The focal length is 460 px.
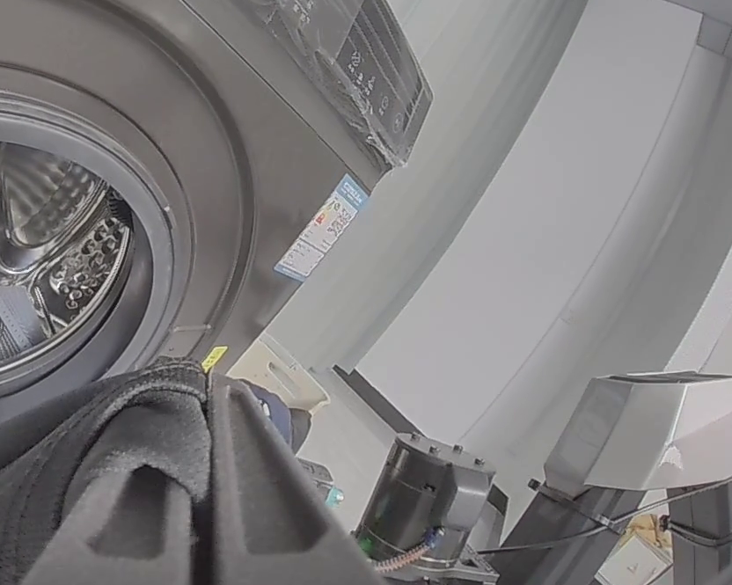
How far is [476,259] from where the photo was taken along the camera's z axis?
2717 millimetres

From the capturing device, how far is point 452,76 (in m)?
1.678

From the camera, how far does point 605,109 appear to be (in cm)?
256.0

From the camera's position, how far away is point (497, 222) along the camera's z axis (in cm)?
270.0

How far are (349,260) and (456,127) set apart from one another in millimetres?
737

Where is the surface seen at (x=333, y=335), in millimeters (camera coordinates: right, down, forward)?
(-158, 220, 2424)

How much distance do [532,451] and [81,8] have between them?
2.904 m

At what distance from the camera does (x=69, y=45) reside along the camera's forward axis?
0.171m

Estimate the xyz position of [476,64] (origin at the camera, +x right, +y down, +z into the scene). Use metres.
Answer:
(0.505, -0.887, 1.783)

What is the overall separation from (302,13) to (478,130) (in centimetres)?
209.0

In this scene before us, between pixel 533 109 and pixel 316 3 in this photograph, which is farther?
pixel 533 109

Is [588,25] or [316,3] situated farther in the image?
[588,25]

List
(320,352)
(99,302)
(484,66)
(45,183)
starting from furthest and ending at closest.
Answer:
(320,352) → (484,66) → (45,183) → (99,302)

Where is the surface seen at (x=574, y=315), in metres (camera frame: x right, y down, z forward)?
(1.152, 0.169, 2.647)

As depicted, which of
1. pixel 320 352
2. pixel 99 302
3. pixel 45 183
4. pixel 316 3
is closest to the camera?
pixel 316 3

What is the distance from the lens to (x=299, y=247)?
1.448 feet

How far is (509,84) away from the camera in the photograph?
2.181 metres

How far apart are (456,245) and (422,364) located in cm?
68.6

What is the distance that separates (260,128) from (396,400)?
101.39 inches

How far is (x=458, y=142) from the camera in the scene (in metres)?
2.085

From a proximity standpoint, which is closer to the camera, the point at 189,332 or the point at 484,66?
the point at 189,332

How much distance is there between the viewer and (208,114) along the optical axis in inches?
10.55

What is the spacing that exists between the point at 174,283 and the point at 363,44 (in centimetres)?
24.6
